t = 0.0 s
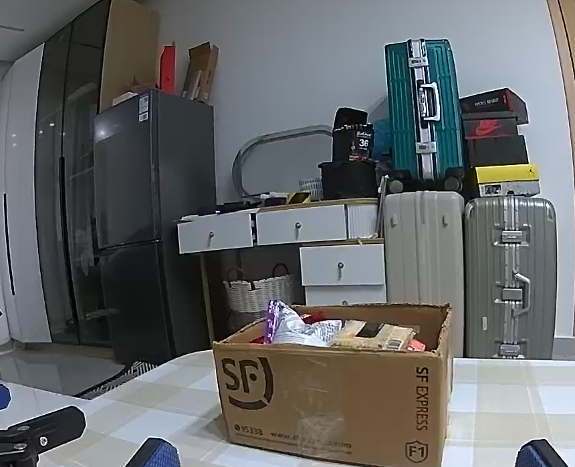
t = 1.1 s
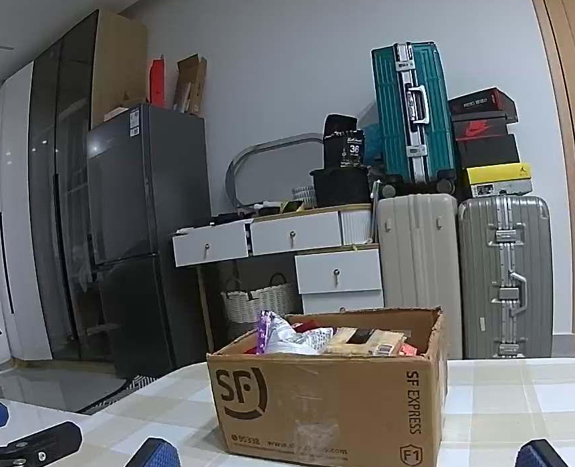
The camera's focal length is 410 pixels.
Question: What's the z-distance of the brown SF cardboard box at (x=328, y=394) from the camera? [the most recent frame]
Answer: 0.32 m

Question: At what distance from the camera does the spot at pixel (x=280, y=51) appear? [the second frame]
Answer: 2.39 m

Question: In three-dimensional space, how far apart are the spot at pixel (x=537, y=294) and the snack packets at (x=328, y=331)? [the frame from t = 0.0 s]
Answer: 1.38 m

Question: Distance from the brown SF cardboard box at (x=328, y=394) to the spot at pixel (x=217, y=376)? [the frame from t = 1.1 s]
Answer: 0.12 m

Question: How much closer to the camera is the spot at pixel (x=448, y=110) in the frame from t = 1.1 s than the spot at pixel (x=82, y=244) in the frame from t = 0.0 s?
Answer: 0.90 m

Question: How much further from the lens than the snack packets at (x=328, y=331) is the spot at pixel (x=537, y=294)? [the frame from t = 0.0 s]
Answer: 1.00 m

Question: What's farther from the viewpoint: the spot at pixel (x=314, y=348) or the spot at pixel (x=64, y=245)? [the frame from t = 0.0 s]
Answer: the spot at pixel (x=64, y=245)

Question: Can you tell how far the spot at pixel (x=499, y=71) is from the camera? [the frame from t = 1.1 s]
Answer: 1.88 m

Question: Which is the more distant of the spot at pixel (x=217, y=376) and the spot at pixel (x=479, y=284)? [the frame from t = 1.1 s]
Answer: the spot at pixel (x=479, y=284)

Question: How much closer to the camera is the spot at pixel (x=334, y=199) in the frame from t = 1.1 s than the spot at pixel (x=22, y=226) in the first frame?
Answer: 1.12 m

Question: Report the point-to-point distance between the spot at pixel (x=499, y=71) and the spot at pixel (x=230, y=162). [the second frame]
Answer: 1.65 m

